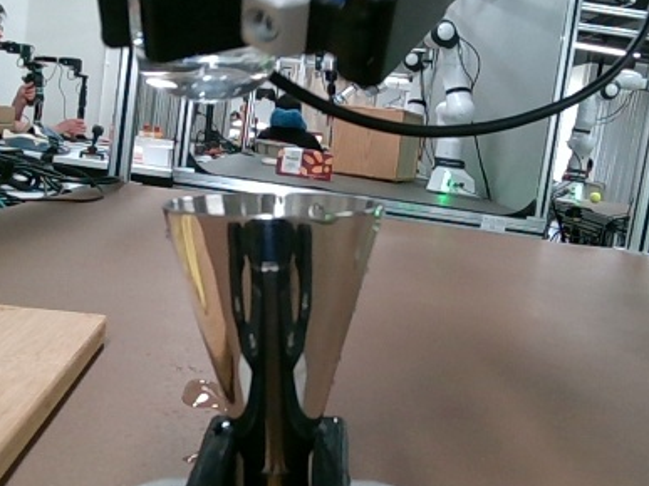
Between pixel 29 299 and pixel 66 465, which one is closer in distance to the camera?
pixel 66 465

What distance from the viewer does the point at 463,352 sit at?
54.2 cm

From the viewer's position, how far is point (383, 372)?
0.467 metres

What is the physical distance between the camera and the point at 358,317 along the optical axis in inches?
23.77

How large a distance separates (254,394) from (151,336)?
36.3 centimetres

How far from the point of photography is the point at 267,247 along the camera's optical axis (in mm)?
118

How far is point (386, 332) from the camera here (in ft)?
1.877

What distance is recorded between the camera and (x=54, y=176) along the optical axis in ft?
4.073

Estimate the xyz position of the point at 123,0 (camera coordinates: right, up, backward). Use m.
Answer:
(-0.063, 0.076, -0.199)

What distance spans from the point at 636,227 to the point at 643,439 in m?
1.183

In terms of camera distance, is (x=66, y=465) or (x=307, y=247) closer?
(x=307, y=247)

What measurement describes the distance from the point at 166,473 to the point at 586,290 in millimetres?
768

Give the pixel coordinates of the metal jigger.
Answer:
(274,290)

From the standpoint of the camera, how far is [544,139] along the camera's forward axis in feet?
7.070

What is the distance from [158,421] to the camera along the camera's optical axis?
1.127ft

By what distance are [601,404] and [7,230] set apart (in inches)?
25.98

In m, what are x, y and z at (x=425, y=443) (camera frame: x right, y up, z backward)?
(0.055, -0.110, -0.363)
